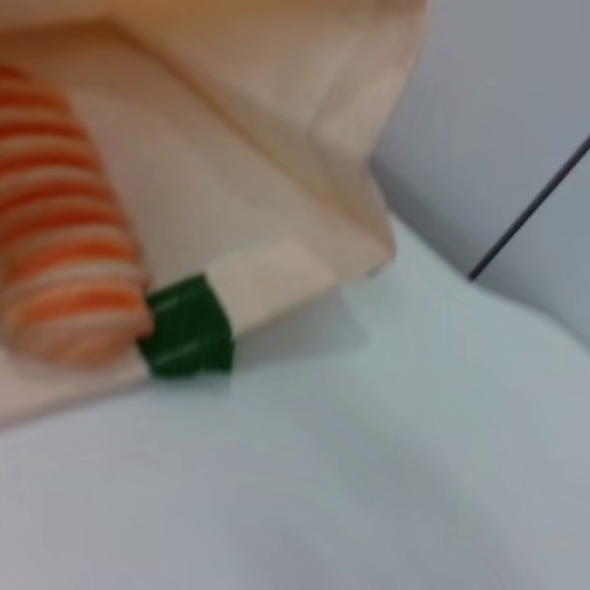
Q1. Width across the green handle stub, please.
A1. 3.2 cm

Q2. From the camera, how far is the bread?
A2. 29.0 cm

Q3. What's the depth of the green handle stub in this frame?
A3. 29.8 cm

